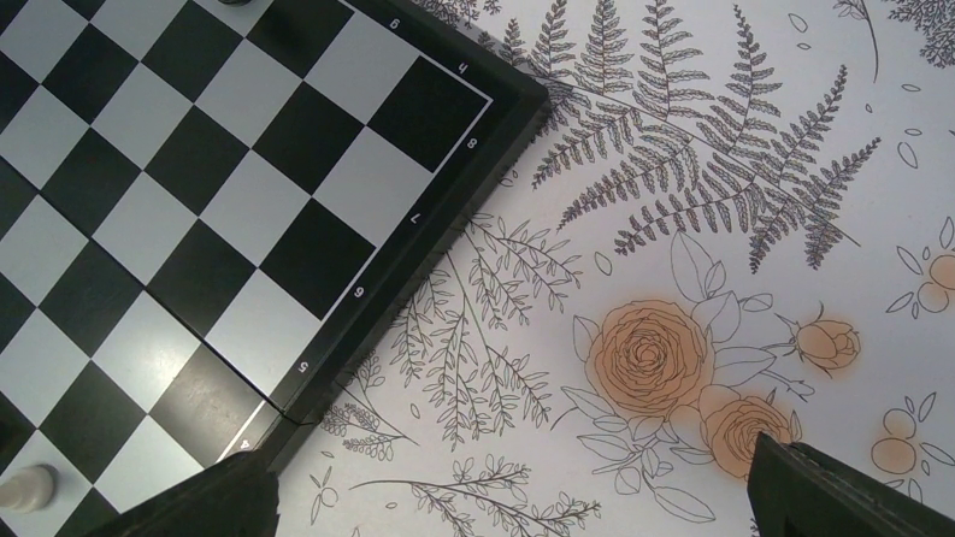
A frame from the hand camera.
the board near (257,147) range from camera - 18.8 centimeters
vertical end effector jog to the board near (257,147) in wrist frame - Up 3.9 centimeters
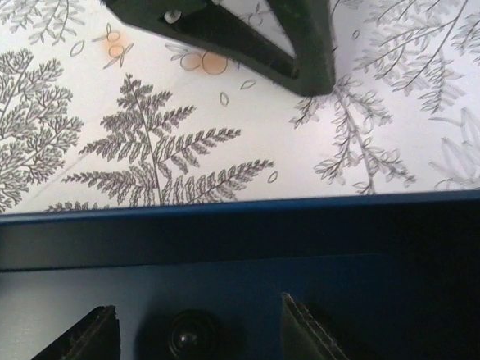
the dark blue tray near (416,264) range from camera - 11.2 centimeters
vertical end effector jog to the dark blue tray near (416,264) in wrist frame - Up 0.5 centimeters
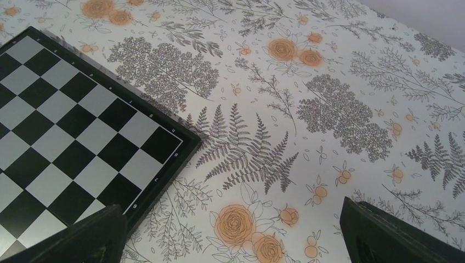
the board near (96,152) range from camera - 24.6 centimeters
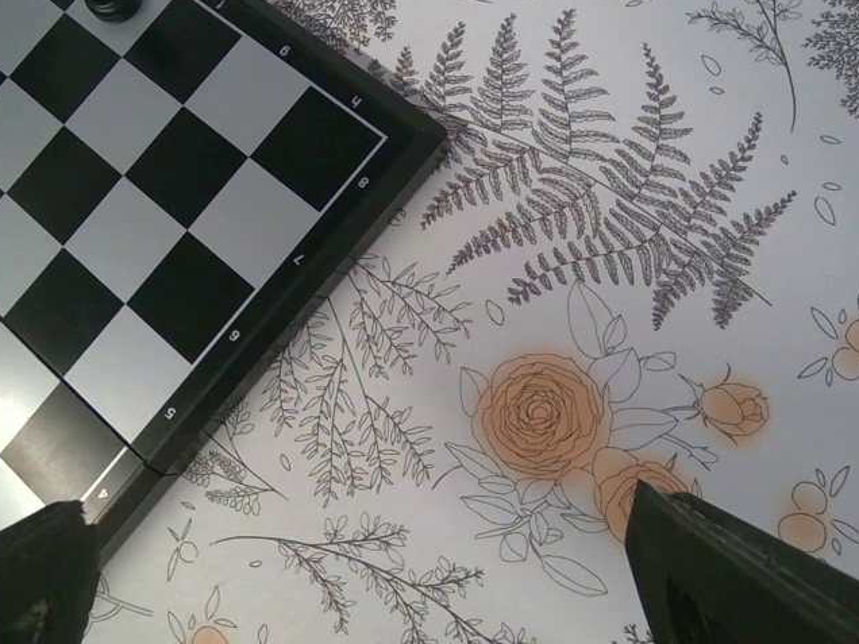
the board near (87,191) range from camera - 19.8 centimeters
